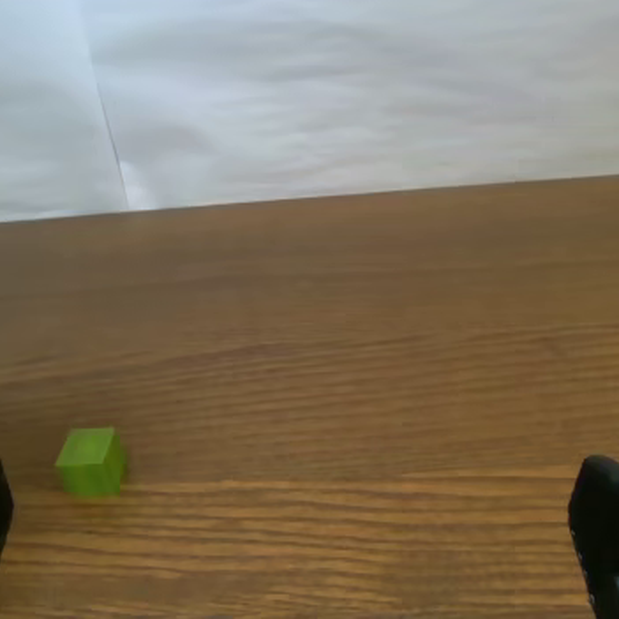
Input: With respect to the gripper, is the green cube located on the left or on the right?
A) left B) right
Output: A)
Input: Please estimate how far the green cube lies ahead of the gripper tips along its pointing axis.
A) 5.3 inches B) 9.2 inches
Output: A)
